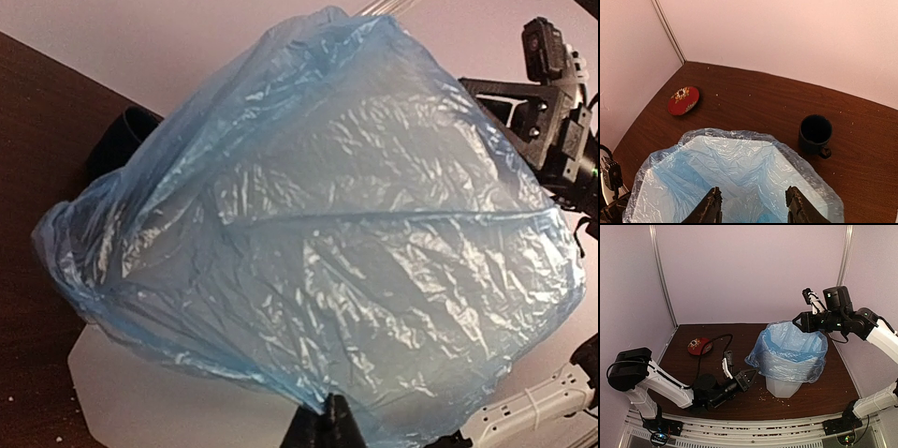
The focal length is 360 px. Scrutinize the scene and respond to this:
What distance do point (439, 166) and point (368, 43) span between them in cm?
4.9

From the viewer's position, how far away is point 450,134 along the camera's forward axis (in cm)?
10.1

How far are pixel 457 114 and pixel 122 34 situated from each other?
0.605m

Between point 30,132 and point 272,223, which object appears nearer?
point 272,223

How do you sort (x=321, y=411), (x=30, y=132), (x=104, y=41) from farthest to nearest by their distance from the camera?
(x=104, y=41) > (x=30, y=132) > (x=321, y=411)

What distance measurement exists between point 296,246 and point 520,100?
0.706ft

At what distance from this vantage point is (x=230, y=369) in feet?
0.328

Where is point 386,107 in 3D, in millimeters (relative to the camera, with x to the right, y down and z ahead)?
(26, -36, 105)

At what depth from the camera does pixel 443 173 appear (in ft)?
0.332

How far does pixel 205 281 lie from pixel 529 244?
0.326ft

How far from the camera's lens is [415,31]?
72.0 centimetres

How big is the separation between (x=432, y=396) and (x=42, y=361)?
0.258 metres

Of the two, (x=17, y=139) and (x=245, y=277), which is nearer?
(x=245, y=277)

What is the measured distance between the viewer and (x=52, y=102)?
39.6cm

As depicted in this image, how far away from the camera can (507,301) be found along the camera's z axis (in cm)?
9.9

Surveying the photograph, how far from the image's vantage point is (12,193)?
0.879 ft

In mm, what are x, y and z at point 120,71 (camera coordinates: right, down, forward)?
(-325, -273, 563)

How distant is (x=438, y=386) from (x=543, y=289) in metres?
0.047

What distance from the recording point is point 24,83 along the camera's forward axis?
359mm

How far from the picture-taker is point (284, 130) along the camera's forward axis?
11.0 centimetres

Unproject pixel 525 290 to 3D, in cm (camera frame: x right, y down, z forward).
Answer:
(7.2, 2.2, 9.8)

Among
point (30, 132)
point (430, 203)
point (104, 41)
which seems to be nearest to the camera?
point (430, 203)
